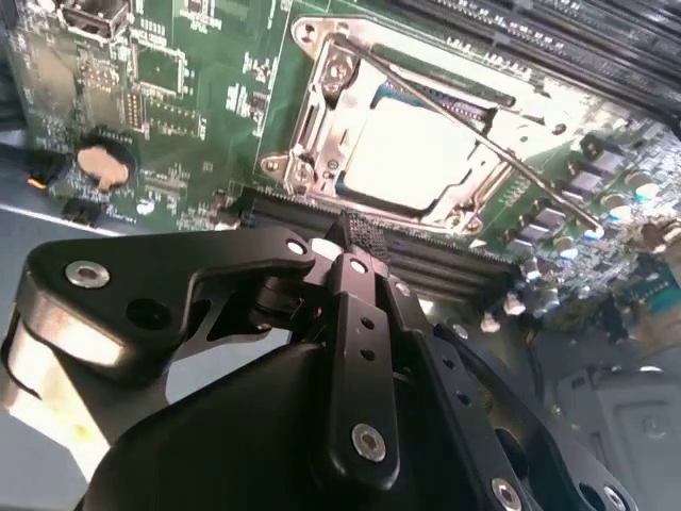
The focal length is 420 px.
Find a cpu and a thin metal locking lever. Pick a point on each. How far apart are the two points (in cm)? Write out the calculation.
Cpu: at (410, 154), depth ≈ 15.3 cm
Thin metal locking lever: at (514, 162), depth ≈ 15.6 cm
Gap across the image ≈ 3.9 cm
Depth gap = 15.6 - 15.3 = 0.3 cm
Distance = sqrt(gap across the image^2 + depth gap^2) = sqrt(3.9^2 + 0.3^2) = 3.9 cm
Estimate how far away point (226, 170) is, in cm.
17.7
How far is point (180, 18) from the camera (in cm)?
13.0
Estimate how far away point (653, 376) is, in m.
0.206
